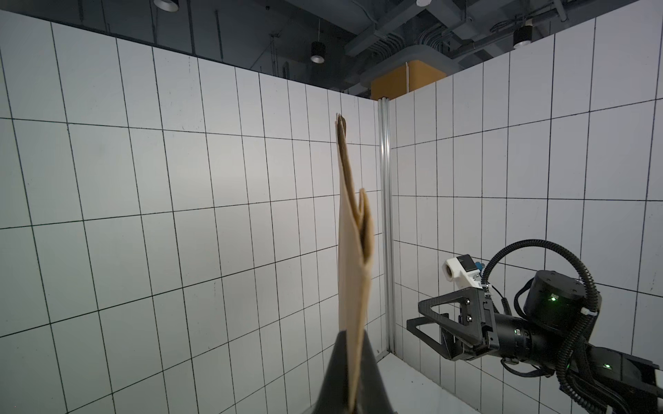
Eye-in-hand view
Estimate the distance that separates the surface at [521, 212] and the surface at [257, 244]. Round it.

67 cm

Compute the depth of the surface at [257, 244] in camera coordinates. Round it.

61 cm

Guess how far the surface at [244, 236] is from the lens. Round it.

58 cm

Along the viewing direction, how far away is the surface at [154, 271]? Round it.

48 cm

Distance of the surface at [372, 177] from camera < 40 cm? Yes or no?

no

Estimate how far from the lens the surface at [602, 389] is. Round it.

26 cm

